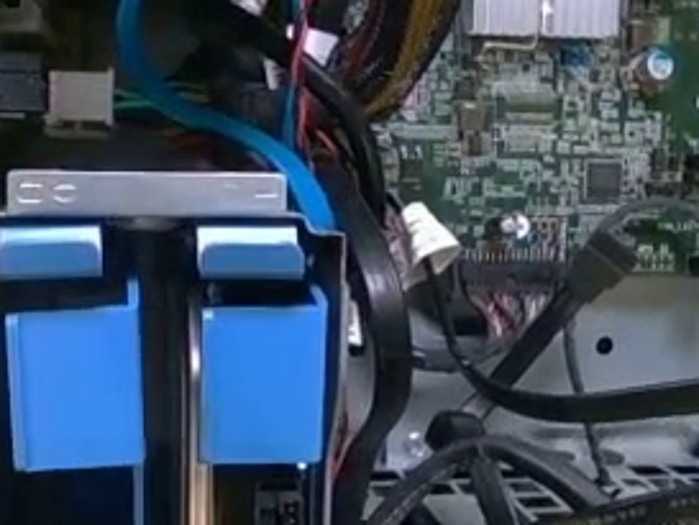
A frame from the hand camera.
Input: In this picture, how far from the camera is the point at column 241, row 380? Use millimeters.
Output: 162 mm.
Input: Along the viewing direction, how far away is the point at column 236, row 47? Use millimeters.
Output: 226 mm.
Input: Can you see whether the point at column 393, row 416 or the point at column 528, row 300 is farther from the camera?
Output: The point at column 528, row 300.
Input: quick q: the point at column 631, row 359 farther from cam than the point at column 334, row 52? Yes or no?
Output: Yes.
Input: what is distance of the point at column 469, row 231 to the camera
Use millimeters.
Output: 311 mm.
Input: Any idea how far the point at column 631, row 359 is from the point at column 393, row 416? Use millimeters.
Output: 156 mm.
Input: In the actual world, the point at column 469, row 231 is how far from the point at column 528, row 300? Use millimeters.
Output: 27 mm.
